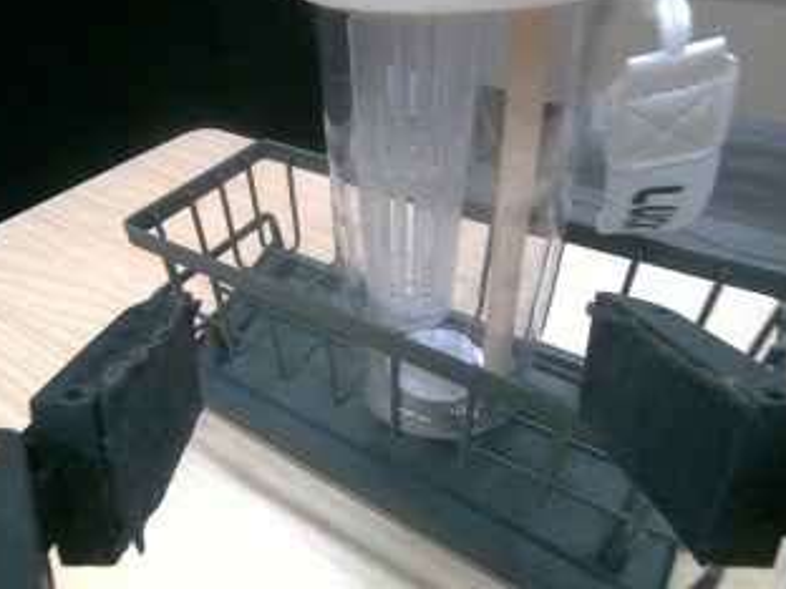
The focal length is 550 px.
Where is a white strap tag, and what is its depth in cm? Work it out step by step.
Position in the image: (661, 137)
Edges: (606, 130), (722, 140)
Apparent size = √((722 − 606)² + (140 − 130)²) = 116 px
Real size ≈ 2.8 cm
Distance from the camera = focal length × real size ÷ apparent size = 550 × 2.8 ÷ 116 = 13.3 cm
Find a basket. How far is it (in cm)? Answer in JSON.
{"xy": [311, 363], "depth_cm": 26.3}
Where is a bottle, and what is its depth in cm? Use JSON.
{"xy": [449, 222], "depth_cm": 14.4}
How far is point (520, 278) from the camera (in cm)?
15.3
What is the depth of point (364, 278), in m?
0.169
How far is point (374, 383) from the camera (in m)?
0.197
